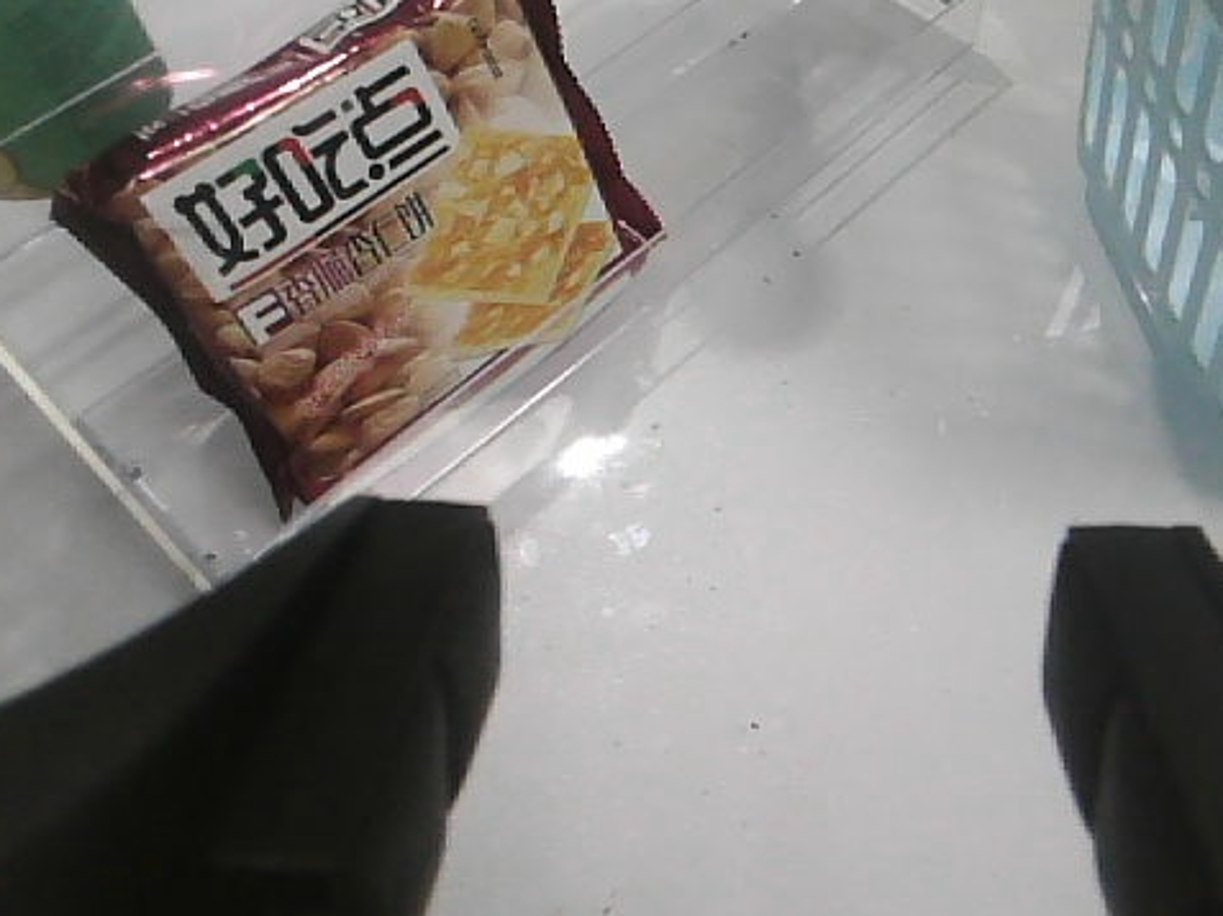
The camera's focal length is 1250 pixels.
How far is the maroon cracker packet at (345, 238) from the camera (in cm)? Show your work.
True size ~ 13.7 cm
Edges: (180, 345), (581, 86)
Apparent size = sqrt((581 - 180)**2 + (345 - 86)**2) = 477 px
Depth = focal length * true size / apparent size = 1250 * 13.7 / 477 = 35.9 cm
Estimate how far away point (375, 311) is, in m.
0.359
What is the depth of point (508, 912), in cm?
32.4
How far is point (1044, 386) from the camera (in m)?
0.418
